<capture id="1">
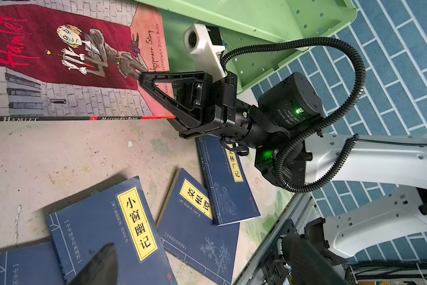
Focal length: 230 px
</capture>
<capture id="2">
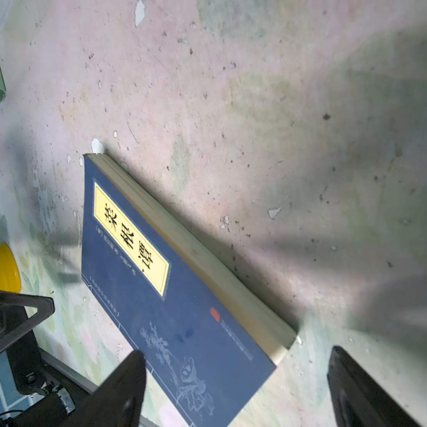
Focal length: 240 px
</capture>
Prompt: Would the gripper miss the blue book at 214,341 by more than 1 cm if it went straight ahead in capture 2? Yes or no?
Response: yes

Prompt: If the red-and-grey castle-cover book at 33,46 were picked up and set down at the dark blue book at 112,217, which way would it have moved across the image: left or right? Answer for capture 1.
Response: right

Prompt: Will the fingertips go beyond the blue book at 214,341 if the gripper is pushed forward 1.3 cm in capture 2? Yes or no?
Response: no

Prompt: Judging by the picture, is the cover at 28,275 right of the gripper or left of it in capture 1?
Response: left

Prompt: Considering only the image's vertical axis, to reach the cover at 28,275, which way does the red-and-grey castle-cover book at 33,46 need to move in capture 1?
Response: down

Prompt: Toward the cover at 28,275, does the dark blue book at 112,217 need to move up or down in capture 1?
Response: down

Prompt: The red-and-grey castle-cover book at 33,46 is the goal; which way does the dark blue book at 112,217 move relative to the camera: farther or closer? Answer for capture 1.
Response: closer

